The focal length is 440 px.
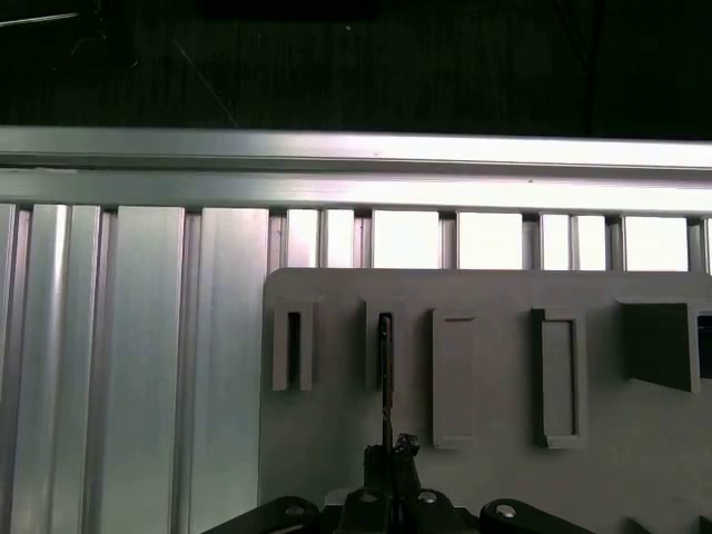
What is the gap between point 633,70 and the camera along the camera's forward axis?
40.87 inches

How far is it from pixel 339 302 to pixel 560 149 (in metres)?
0.127

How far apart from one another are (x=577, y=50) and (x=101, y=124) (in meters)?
1.140

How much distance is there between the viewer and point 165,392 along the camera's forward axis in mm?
197

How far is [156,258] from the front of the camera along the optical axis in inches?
7.89

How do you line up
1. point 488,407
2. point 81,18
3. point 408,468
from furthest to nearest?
1. point 81,18
2. point 488,407
3. point 408,468

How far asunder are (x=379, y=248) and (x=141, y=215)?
11.1 centimetres

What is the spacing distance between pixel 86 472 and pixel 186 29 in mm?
1107

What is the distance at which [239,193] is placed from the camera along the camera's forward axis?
20.4cm

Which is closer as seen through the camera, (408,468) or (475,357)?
(408,468)

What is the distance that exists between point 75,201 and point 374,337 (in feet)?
0.495

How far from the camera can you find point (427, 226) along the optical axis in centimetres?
20.5

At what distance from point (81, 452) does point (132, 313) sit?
6.5cm

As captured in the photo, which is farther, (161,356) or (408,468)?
(161,356)

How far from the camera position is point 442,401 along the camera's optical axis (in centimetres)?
18.3

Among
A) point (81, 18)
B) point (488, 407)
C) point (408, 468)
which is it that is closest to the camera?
point (408, 468)

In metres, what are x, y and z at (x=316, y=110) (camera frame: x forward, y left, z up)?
(1.018, 0.092, 0.374)

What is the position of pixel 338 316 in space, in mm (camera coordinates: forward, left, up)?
(194, 8, -20)

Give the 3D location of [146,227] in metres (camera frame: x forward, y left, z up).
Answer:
(0.201, 0.096, 0.020)

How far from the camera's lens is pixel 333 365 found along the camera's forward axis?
7.61 inches

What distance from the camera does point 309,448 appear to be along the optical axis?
191 mm

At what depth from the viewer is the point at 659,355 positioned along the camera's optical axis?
173mm
